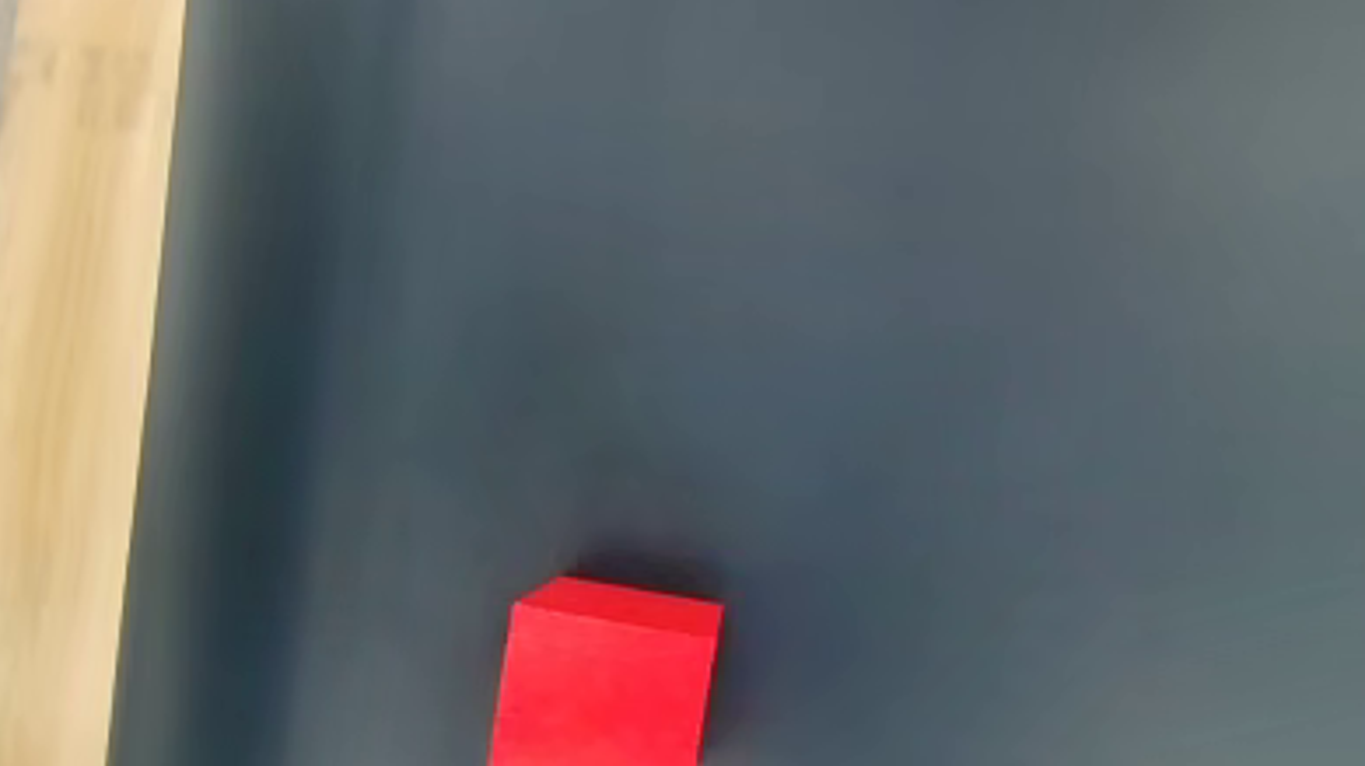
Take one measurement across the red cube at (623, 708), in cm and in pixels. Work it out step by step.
Actual size ≈ 3.5 cm
Endpoints: (500, 688), (704, 722)
Size in the image = √((704 − 500)² + (722 − 688)²) = 207 px
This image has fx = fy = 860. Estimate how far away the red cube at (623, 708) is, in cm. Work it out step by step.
Depth = focal length × actual size / size in the image = 860 × 3.5 / 207 = 14.5 cm
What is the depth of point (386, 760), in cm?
19.3
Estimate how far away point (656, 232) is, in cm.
17.6
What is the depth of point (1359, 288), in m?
0.167
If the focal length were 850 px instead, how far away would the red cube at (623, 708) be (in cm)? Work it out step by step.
Depth = focal length × actual size / size in the image = 850 × 3.5 / 207 = 14.4 cm
